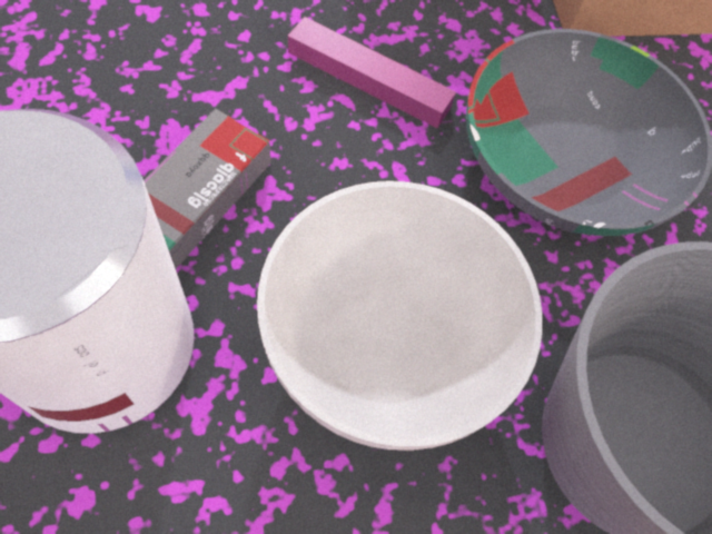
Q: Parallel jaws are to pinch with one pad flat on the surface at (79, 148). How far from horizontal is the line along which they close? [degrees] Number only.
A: 90
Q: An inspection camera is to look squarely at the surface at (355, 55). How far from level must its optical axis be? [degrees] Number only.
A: 90
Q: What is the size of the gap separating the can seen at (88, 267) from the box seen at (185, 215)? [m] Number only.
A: 0.004
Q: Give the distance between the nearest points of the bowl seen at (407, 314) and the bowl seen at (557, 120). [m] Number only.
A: 0.036
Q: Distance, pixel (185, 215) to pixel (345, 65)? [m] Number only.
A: 0.120
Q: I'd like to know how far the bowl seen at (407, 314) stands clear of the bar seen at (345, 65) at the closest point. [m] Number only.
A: 0.079
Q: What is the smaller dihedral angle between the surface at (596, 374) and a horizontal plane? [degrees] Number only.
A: 0
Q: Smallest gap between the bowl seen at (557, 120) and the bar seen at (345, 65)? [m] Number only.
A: 0.011
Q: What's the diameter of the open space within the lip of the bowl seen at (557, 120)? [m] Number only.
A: 0.113
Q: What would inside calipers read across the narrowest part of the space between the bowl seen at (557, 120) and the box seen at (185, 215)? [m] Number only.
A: 0.093
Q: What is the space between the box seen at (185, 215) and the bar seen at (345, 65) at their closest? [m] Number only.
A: 0.064
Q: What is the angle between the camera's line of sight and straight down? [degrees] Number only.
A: 27
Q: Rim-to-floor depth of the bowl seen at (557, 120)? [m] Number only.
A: 0.026
